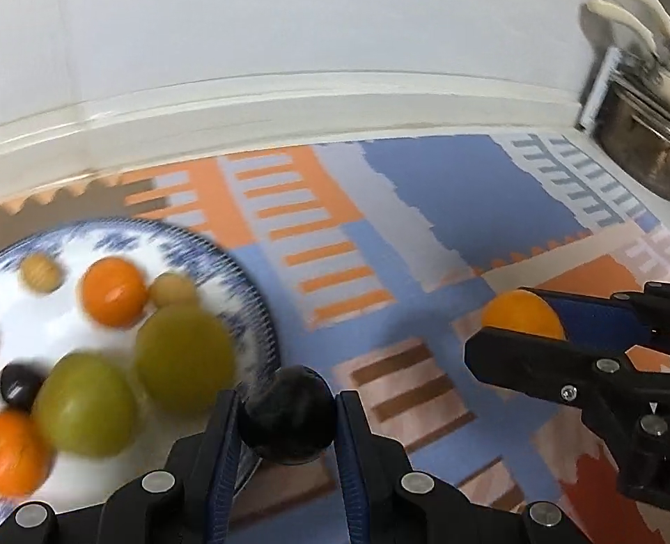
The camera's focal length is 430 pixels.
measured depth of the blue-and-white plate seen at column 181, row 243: 0.252 m
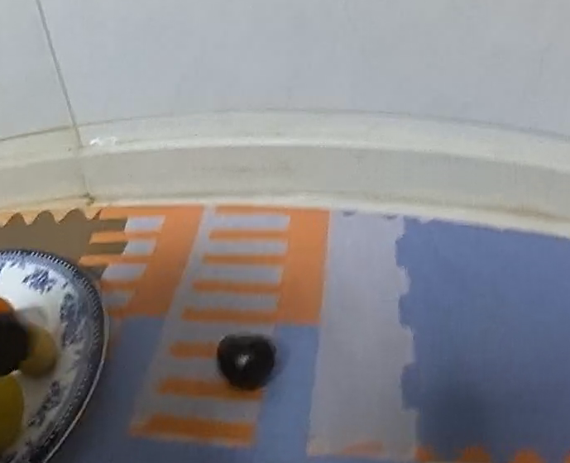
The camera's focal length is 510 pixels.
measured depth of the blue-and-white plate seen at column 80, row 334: 0.256 m
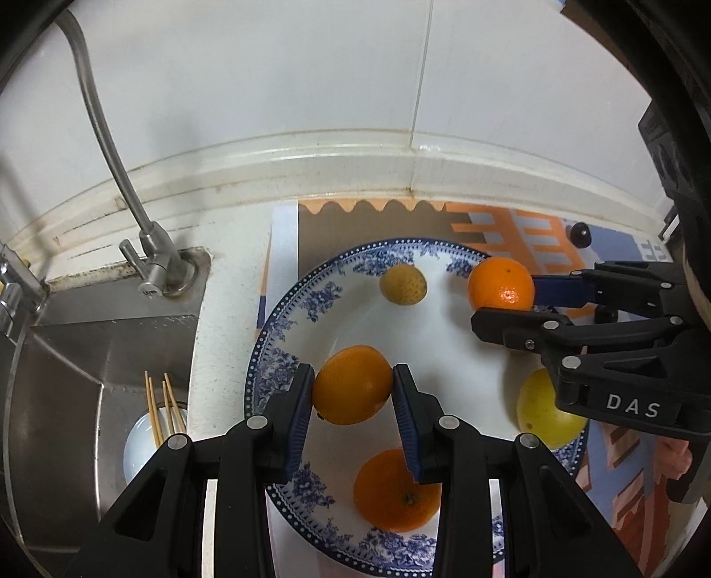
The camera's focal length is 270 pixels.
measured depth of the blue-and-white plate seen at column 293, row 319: 0.156 m
